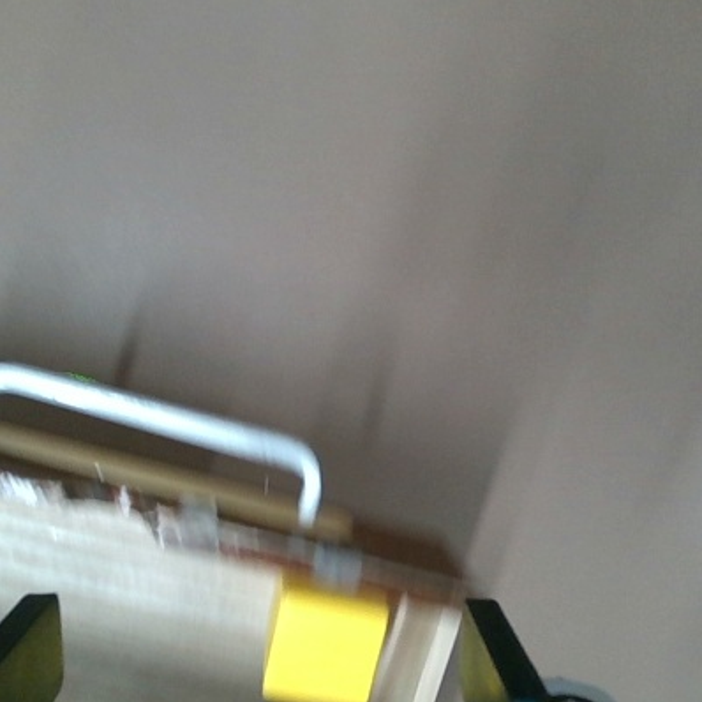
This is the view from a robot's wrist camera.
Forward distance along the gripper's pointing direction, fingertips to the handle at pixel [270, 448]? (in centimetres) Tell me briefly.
Something like 15 centimetres.
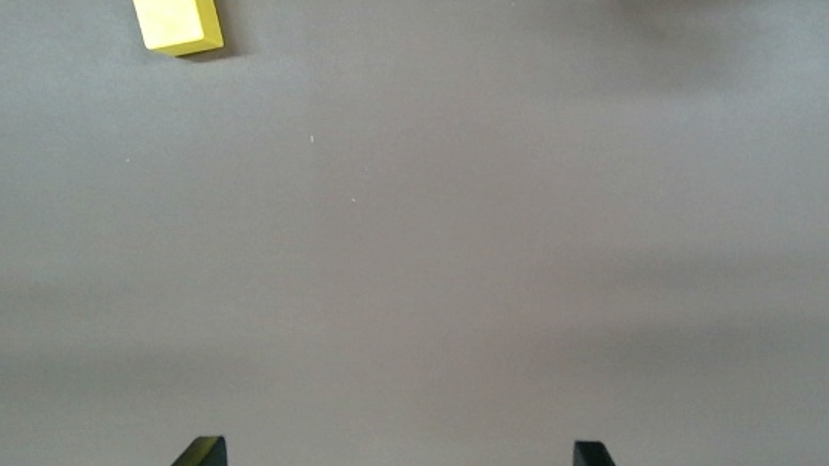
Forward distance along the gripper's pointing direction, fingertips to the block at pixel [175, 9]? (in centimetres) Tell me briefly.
Something like 33 centimetres.
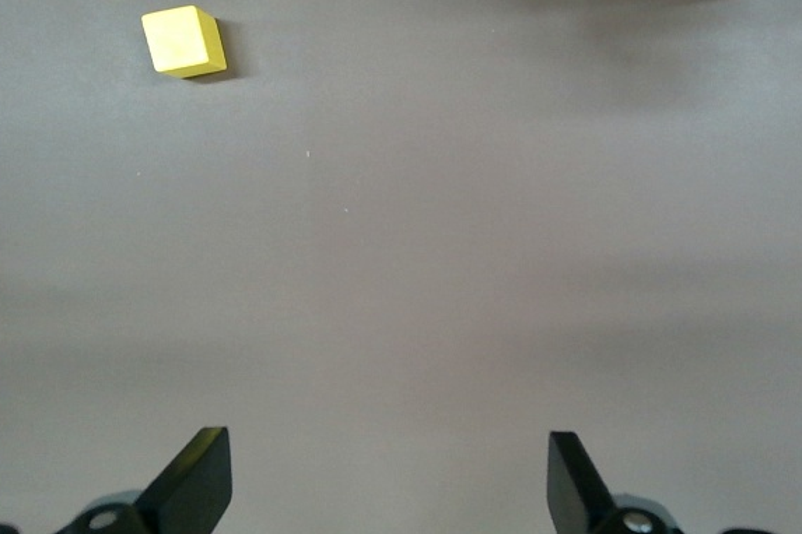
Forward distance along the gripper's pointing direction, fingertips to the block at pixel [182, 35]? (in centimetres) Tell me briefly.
Something like 33 centimetres.
